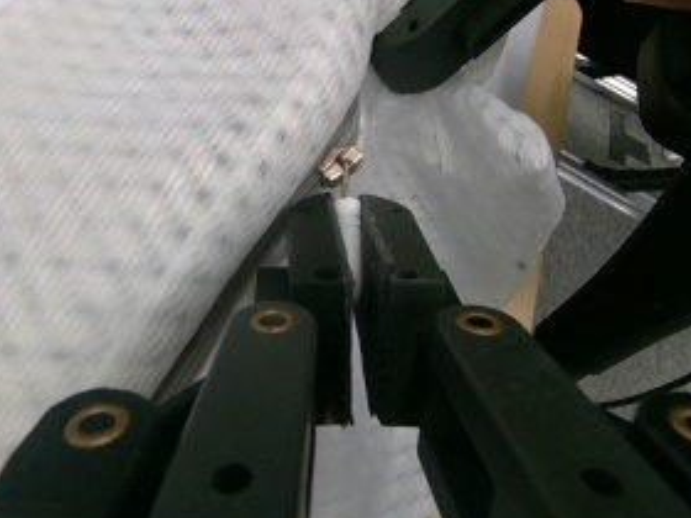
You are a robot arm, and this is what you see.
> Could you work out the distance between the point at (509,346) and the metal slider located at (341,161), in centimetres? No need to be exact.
around 10 centimetres
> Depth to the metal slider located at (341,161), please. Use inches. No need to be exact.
around 6 inches
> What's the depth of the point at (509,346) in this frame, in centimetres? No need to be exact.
around 7 centimetres
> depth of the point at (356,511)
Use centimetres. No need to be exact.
around 14 centimetres
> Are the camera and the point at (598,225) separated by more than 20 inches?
yes
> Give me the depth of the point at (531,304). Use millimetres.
around 206 millimetres
